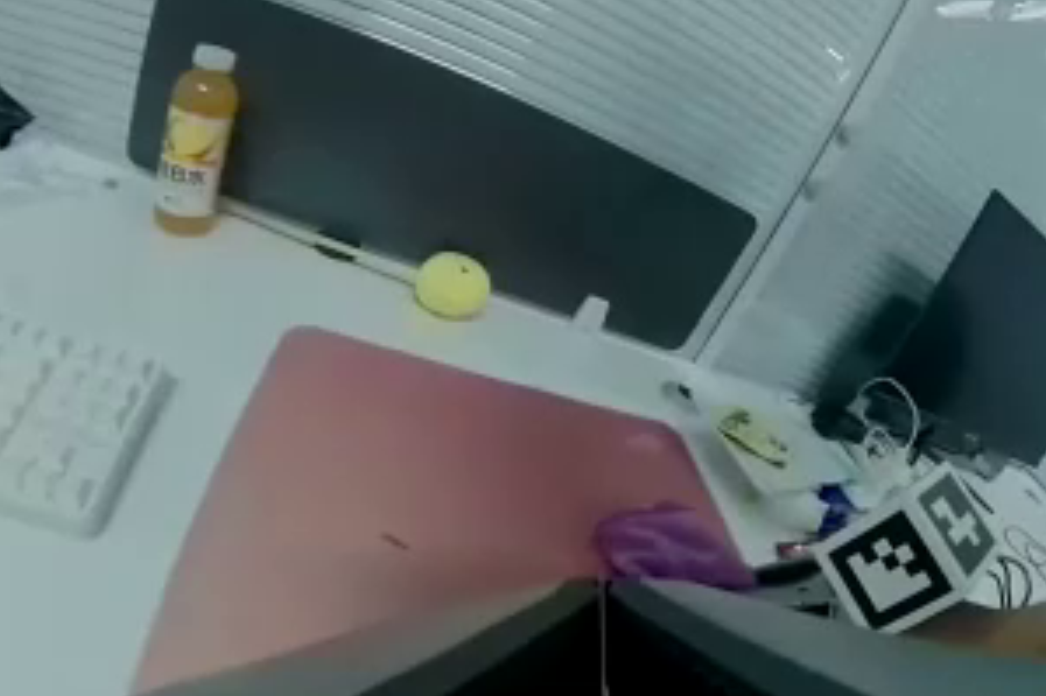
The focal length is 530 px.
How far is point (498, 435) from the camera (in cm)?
46.7
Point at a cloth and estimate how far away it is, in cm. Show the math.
Position in the image: (666, 543)
Edges: (592, 537), (735, 551)
Size in pixels = √((735 − 592)² + (551 − 537)²) = 144 px
Real size ≈ 11.2 cm
Distance = focal length × real size ÷ size in pixels = 530 × 11.2 ÷ 144 = 41.2 cm
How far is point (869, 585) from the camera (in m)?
0.252
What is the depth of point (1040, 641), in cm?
20.0
